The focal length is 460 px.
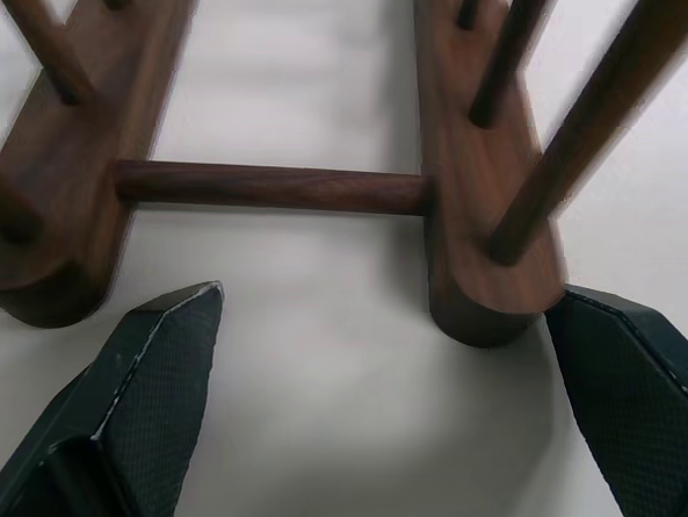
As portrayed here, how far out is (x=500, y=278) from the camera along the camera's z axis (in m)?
0.088

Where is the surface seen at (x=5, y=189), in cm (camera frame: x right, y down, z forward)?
(-5.8, -1.2, 7.9)

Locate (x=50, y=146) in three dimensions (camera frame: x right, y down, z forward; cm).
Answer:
(-6.5, -2.5, 10.1)

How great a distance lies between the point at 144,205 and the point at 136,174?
13 millimetres

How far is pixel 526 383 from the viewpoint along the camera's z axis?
9.9 centimetres

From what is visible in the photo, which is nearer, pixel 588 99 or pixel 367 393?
pixel 588 99

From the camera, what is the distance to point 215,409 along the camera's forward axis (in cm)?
9.3

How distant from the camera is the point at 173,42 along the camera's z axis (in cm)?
13.8

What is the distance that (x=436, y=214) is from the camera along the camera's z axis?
102mm

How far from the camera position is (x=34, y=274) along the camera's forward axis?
0.282 feet

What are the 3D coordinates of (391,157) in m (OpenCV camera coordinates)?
(0.013, -0.028, 0.127)

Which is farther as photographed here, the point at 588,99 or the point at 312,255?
the point at 312,255

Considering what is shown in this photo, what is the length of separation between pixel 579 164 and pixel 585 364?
0.039m

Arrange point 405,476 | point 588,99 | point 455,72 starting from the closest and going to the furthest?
1. point 588,99
2. point 405,476
3. point 455,72

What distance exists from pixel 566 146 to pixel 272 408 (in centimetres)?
7.1

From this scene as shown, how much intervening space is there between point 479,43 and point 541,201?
72 millimetres

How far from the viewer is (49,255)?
0.089m

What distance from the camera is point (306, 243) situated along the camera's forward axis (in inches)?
4.40

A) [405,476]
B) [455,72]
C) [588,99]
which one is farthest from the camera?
[455,72]

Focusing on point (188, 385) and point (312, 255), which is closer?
point (188, 385)

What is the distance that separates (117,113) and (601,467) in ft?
0.407

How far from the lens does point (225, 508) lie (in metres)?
0.084
